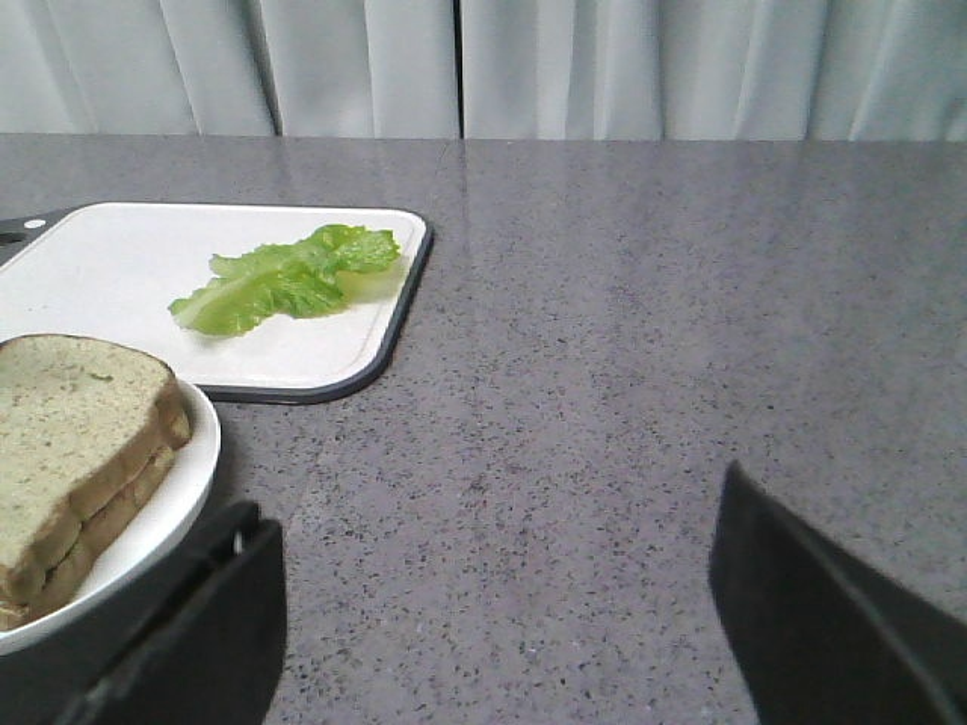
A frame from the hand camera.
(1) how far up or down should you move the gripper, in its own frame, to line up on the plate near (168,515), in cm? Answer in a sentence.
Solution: The up/down offset of the plate near (168,515) from the tool axis, in the end effector's frame, is 12.2 cm down.
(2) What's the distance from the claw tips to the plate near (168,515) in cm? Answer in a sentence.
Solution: Distance from the claw tips to the plate is estimated at 27.2 cm.
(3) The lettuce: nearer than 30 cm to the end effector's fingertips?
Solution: No.
